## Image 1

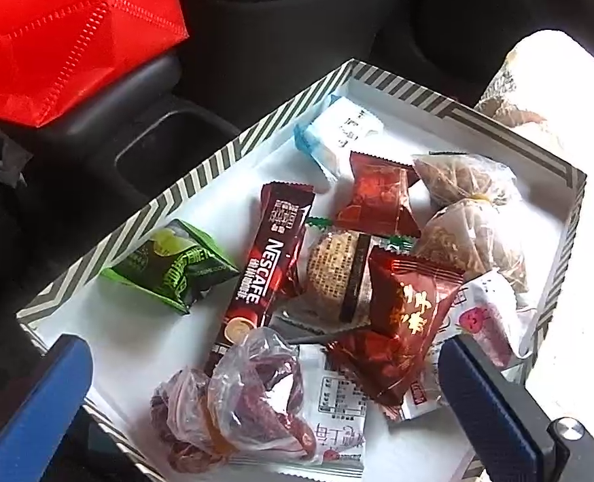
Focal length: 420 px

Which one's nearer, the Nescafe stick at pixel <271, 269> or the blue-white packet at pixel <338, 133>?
the Nescafe stick
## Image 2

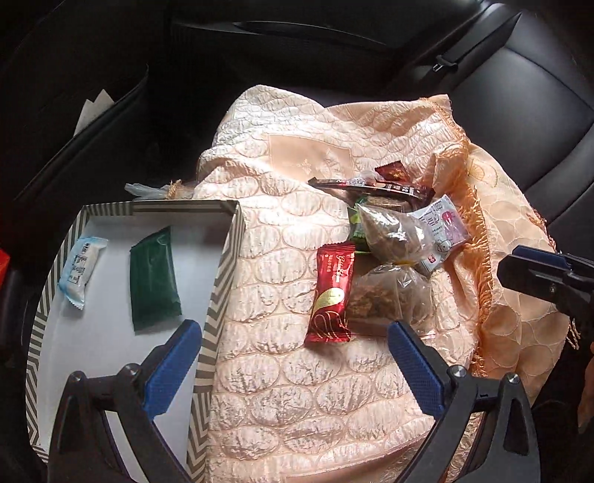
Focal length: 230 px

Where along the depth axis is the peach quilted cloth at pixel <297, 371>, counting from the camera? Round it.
15 cm
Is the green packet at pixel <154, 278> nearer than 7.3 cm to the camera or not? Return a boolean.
false
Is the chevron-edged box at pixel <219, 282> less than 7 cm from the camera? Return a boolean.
false
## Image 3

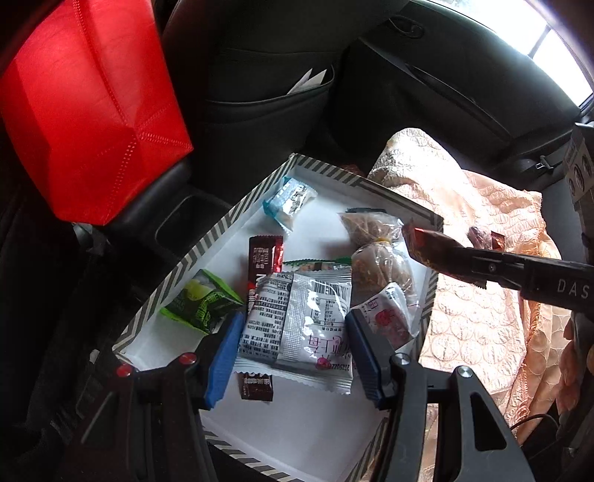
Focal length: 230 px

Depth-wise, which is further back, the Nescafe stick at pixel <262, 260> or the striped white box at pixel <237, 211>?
the striped white box
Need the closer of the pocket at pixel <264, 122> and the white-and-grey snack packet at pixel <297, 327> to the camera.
the white-and-grey snack packet
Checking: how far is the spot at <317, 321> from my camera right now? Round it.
11 cm
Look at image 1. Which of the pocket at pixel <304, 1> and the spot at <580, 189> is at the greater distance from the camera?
the pocket at pixel <304, 1>
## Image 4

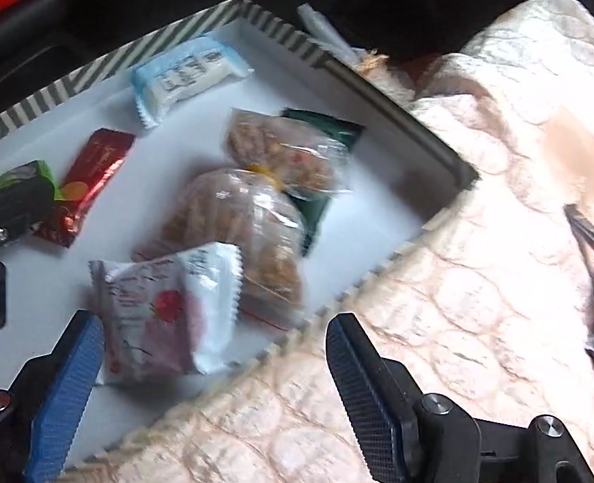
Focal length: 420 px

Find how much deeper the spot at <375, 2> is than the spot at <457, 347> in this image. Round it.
48 cm
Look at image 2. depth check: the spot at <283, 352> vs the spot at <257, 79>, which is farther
the spot at <257, 79>
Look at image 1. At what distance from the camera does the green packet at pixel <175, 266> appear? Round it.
21 cm
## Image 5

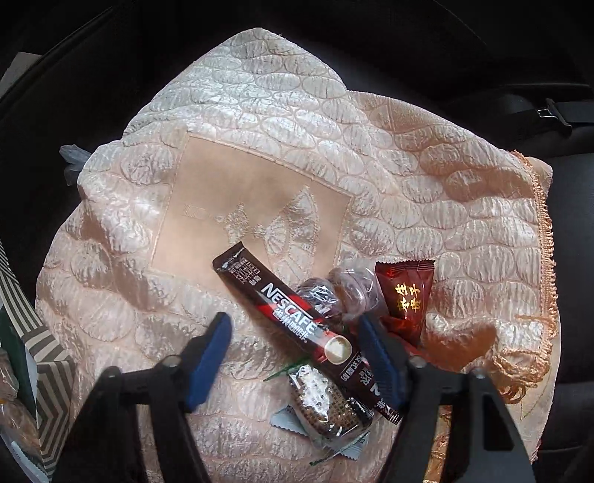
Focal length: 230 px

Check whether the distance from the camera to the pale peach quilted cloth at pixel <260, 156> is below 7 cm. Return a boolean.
false
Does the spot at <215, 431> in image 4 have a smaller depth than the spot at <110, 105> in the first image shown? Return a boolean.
true
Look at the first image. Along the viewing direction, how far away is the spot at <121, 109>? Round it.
28 cm
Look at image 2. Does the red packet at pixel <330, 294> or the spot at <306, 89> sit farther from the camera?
the spot at <306, 89>
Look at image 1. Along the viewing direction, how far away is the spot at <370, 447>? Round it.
19 cm
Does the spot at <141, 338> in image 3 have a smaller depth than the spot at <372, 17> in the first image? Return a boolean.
true
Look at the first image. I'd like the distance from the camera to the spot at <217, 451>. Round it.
16 cm
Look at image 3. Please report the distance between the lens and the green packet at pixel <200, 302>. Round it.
18 cm
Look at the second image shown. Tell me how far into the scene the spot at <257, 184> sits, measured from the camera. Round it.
24 cm
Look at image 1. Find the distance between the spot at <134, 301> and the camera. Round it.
23 cm
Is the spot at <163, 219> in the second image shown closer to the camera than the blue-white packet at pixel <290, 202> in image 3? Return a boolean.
true
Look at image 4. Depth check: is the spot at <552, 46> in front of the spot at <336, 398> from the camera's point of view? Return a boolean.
false
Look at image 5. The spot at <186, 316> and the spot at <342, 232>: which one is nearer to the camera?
the spot at <186, 316>
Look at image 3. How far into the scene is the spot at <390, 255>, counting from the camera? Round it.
20 cm
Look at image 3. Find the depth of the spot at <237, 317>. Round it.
11 cm
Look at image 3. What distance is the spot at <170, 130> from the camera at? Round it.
19 cm
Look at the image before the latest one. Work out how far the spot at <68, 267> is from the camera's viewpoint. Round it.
21 cm
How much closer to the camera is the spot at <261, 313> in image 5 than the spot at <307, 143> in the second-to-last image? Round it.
7 cm
